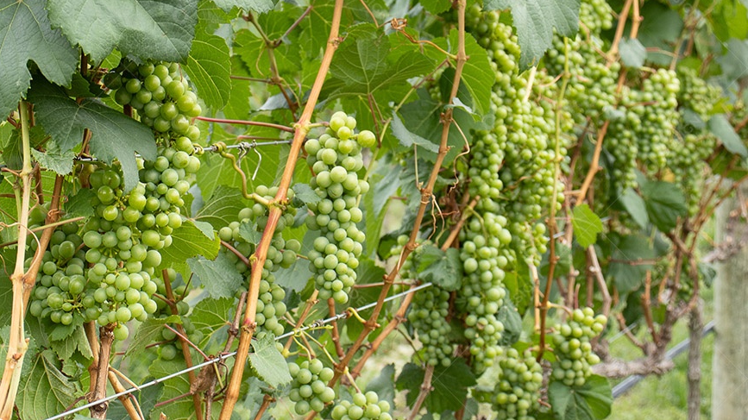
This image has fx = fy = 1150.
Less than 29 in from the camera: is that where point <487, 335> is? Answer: No
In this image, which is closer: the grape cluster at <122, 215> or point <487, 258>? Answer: The grape cluster at <122, 215>
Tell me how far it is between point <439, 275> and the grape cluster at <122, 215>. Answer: 18.0 in
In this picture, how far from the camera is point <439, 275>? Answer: 47.2 in
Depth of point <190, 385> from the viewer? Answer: 38.9 in
